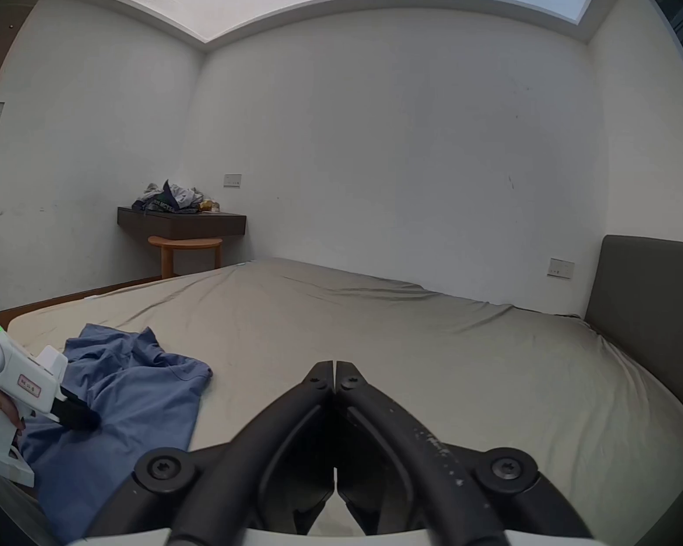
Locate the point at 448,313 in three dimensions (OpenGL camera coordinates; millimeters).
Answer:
(449, -177, -982)

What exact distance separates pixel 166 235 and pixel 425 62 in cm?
180.2

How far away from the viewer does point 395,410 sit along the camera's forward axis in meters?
0.07

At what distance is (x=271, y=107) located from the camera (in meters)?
1.44

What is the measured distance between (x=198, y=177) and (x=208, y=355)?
1.86 m

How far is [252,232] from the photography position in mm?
1651

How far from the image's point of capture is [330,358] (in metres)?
0.59

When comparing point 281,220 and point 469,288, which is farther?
point 281,220

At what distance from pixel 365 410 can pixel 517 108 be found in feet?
5.28

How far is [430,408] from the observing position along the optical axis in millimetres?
438

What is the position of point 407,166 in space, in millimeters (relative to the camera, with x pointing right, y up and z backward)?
(358, 572, -1231)

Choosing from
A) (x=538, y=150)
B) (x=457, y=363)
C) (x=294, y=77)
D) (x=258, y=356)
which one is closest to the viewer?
(x=258, y=356)

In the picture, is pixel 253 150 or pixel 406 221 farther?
pixel 253 150

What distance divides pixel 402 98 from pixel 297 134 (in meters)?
0.69

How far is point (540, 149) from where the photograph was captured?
3.110 ft

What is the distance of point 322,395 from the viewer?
84 millimetres

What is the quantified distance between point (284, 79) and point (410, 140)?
1.02 meters

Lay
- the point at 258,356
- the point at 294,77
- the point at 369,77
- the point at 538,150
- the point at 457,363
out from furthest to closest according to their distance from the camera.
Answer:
the point at 294,77
the point at 369,77
the point at 538,150
the point at 457,363
the point at 258,356

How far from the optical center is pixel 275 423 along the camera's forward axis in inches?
2.56

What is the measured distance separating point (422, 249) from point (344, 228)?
45.9 centimetres

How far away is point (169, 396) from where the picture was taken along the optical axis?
337 millimetres

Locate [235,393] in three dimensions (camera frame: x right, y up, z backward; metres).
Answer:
(-0.199, -0.231, -0.412)

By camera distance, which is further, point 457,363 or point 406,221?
point 406,221
